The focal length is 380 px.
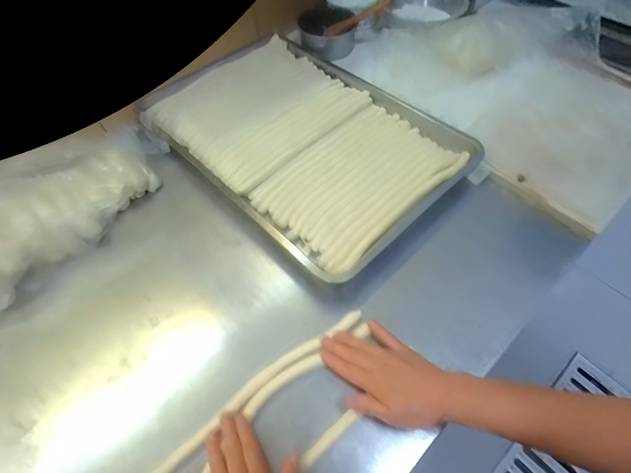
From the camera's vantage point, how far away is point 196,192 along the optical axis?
0.691m

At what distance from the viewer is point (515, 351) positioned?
2.445 ft

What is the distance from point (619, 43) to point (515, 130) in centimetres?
41.3

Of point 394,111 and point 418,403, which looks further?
point 394,111

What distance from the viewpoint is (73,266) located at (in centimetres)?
60.7

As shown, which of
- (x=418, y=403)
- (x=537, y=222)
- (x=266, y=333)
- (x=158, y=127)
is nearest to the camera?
(x=418, y=403)

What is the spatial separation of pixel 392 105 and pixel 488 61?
0.195 metres

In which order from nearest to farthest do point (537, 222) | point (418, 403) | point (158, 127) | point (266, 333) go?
point (418, 403) → point (266, 333) → point (537, 222) → point (158, 127)

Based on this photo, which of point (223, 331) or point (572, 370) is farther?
point (572, 370)

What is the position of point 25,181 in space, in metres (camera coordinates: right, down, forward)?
(-0.431, -0.082, 0.571)

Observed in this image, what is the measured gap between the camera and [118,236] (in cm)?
64.0

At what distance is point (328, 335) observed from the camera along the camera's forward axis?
1.691 ft

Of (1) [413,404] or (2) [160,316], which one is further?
(2) [160,316]

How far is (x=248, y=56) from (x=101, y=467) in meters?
0.814

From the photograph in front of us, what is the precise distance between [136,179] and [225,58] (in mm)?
399

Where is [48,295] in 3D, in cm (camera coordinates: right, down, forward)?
(-40.2, 8.9, 57.7)

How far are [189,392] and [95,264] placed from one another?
0.271 metres

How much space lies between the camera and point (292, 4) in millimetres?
843

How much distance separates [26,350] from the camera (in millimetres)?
524

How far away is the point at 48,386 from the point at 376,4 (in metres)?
0.942

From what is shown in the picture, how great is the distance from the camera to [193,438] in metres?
0.451

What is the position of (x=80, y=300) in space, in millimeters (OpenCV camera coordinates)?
(-350, 96, 572)

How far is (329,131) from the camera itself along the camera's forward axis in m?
0.733
